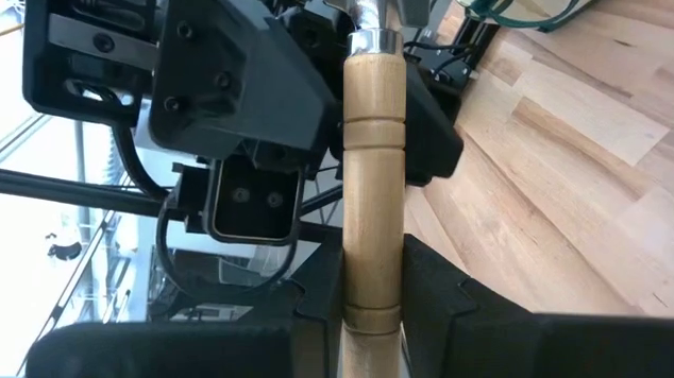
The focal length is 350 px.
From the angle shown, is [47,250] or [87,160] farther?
[87,160]

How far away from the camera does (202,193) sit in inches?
6.77

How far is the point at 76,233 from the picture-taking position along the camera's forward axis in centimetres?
388.8

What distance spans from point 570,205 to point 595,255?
0.059m

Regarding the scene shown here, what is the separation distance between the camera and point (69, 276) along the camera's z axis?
12.342ft

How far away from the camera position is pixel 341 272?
0.086m

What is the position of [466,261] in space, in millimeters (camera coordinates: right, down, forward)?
(190, 107, 506)

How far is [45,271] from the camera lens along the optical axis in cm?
355.0

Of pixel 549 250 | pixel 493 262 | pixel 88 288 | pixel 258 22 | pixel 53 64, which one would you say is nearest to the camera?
pixel 258 22

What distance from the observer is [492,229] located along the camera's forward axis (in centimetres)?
47.2

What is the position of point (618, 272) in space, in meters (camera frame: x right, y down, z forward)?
(0.264, 0.078, 0.321)

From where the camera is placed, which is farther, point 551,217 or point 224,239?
point 551,217

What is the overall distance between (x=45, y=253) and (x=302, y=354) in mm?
4735

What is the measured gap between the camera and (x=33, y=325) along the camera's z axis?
3373mm

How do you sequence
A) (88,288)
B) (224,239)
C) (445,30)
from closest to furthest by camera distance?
1. (224,239)
2. (445,30)
3. (88,288)

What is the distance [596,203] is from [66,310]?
4.819m

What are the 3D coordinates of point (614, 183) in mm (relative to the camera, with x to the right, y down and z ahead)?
(276, -6, 339)

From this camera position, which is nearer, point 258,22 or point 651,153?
point 258,22

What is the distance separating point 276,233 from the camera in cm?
18.2

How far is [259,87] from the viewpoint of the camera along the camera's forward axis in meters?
0.091

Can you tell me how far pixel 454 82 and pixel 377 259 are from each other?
0.565 metres

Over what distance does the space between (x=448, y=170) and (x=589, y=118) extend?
38.0cm

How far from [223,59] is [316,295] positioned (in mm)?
88
